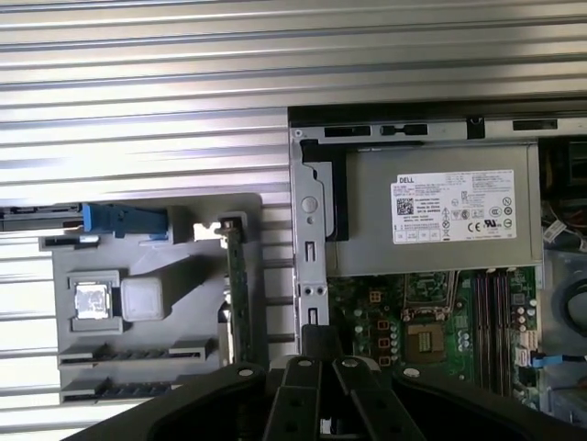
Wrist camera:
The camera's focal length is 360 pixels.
1. Which of point (64, 109) and the grey tray at (182, 277) is at the greater distance from the camera?
point (64, 109)
2. How far into the scene is point (54, 132), counting from the camera?
roughly 0.376 m
3. Compute the depth of point (307, 391) in camera coordinates.
roughly 0.093 m
4. From the camera, how far is point (539, 84)?
roughly 0.373 m
5. Range to point (249, 195)?
roughly 0.375 m
6. Point (288, 174) further away than point (502, 220)? Reply YES or NO.
YES
7. Can you estimate how far point (539, 84) is from the grey tray at (182, 277)?
roughly 0.403 m
